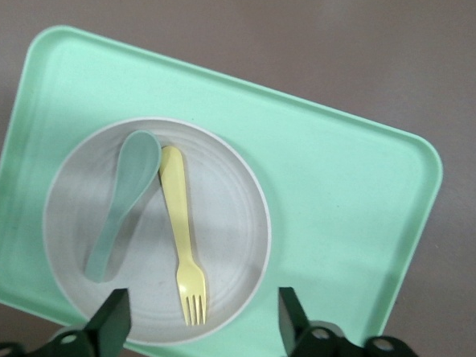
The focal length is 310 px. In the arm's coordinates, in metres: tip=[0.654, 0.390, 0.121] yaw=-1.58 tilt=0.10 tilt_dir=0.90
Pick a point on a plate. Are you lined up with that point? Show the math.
Plate: at (231, 224)
Going straight down, the gripper lands at: (222, 243)
Gap right in the image ~ 0.008 m
Gap up in the image ~ 0.018 m
Image right, in the arm's axes = (cos(yaw), sin(yaw)) = (cos(-1.58), sin(-1.58)) = (-0.009, -1.000)
Image up, in the arm's axes = (-sin(yaw), cos(yaw)) = (1.000, -0.009)
Move = gap right * image right + gap up * image up = 0.008 * (-0.009, -1.000) + 0.018 * (1.000, -0.009) = (0.018, -0.008) m
New position = tip + move = (0.654, 0.390) + (0.018, -0.008) = (0.672, 0.382) m
Length of the move = sqrt(0.018**2 + (-0.008)**2) = 0.01970 m
Lined up (within 0.02 m)? 0.01970 < 0.02, so yes
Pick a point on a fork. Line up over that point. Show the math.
Fork: at (189, 274)
Going straight down, the gripper lands at: (222, 243)
Gap right in the image ~ -0.030 m
Gap up in the image ~ -0.026 m
Image right, in the arm's axes = (cos(yaw), sin(yaw)) = (cos(-1.58), sin(-1.58)) = (-0.009, -1.000)
Image up, in the arm's axes = (-sin(yaw), cos(yaw)) = (1.000, -0.009)
Move = gap right * image right + gap up * image up = -0.030 * (-0.009, -1.000) + (-0.026) * (1.000, -0.009) = (-0.026, 0.030) m
New position = tip + move = (0.654, 0.390) + (-0.026, 0.030) = (0.628, 0.420) m
Length of the move = sqrt((-0.026)**2 + 0.030**2) = 0.040 m
Lined up to begin with (within 0.02 m)? 0.040 >= 0.02, so no
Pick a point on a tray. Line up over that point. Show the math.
Tray: at (350, 183)
Going straight down, the gripper lands at: (222, 243)
Gap right in the image ~ 0.115 m
Gap up in the image ~ 0.054 m
Image right, in the arm's axes = (cos(yaw), sin(yaw)) = (cos(-1.58), sin(-1.58)) = (-0.009, -1.000)
Image up, in the arm's axes = (-sin(yaw), cos(yaw)) = (1.000, -0.009)
Move = gap right * image right + gap up * image up = 0.115 * (-0.009, -1.000) + 0.054 * (1.000, -0.009) = (0.053, -0.115) m
New position = tip + move = (0.654, 0.390) + (0.053, -0.115) = (0.707, 0.275) m
Length of the move = sqrt(0.053**2 + (-0.115)**2) = 0.127 m
Lined up to begin with (within 0.02 m)? 0.127 >= 0.02, so no
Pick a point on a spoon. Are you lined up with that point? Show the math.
Spoon: at (139, 157)
Going straight down, the gripper lands at: (222, 243)
Gap right in the image ~ -0.069 m
Gap up in the image ~ 0.078 m
Image right, in the arm's axes = (cos(yaw), sin(yaw)) = (cos(-1.58), sin(-1.58)) = (-0.009, -1.000)
Image up, in the arm's axes = (-sin(yaw), cos(yaw)) = (1.000, -0.009)
Move = gap right * image right + gap up * image up = -0.069 * (-0.009, -1.000) + 0.078 * (1.000, -0.009) = (0.079, 0.068) m
New position = tip + move = (0.654, 0.390) + (0.079, 0.068) = (0.733, 0.458) m
Length of the move = sqrt(0.079**2 + 0.068**2) = 0.104 m
Lined up (within 0.02 m)? 0.104 >= 0.02, so no
